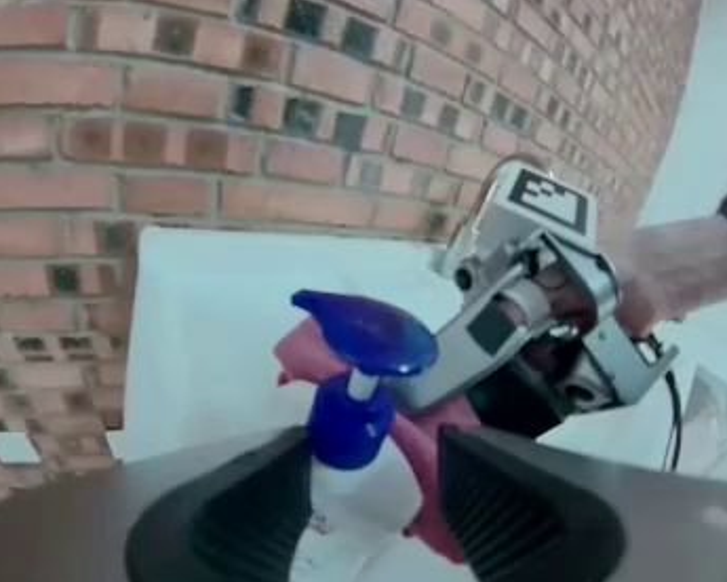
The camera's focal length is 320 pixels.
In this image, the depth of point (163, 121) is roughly 0.306 metres.
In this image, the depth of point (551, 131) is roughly 0.634 metres.
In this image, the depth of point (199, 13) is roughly 0.259 metres.
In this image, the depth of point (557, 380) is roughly 0.167 metres.
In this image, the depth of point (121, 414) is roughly 0.482 metres.
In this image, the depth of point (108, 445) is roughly 0.501 metres.
